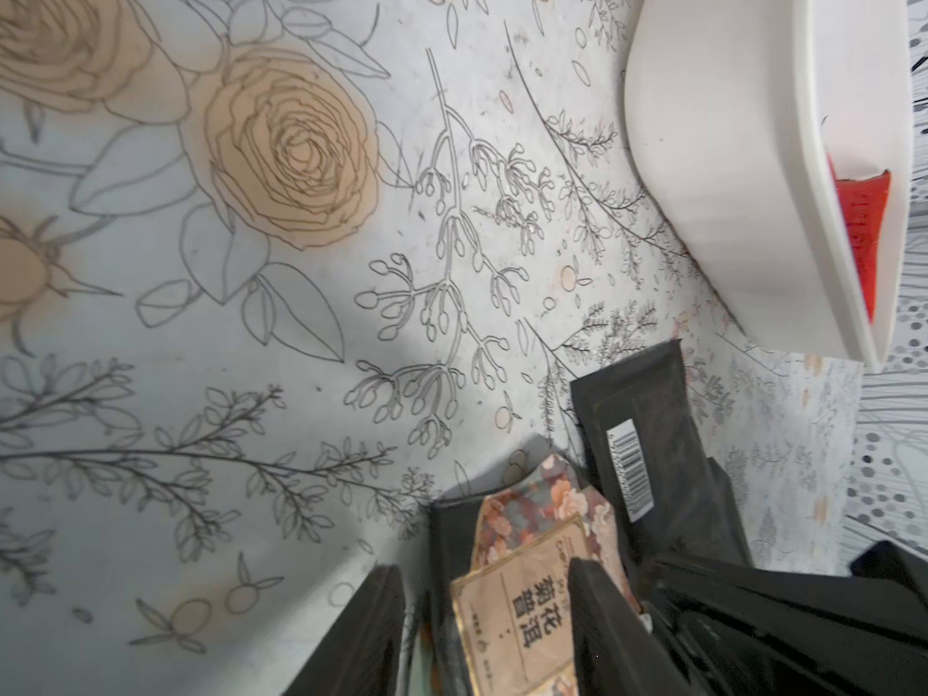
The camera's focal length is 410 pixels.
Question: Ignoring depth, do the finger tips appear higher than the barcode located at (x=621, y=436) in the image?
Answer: no

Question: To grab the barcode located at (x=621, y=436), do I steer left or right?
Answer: right

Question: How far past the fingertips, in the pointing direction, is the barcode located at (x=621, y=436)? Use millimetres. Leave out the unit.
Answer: 72

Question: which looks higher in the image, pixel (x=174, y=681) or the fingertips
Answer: the fingertips

